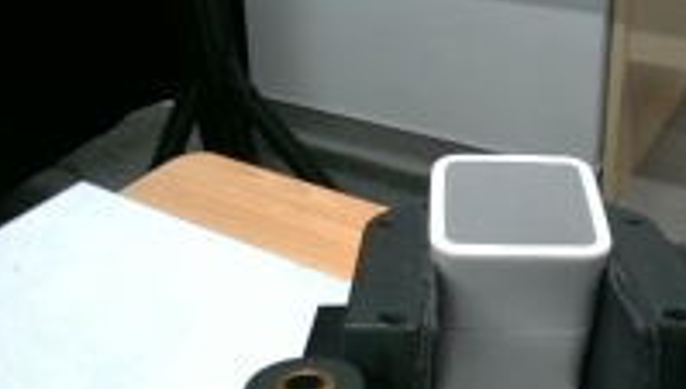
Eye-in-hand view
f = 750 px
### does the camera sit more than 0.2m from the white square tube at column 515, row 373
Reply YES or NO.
NO

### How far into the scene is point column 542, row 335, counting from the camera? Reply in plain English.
Approximately 0.09m.

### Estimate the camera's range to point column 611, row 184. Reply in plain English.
It's 1.46m away.

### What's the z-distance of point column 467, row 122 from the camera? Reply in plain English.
1.56m.

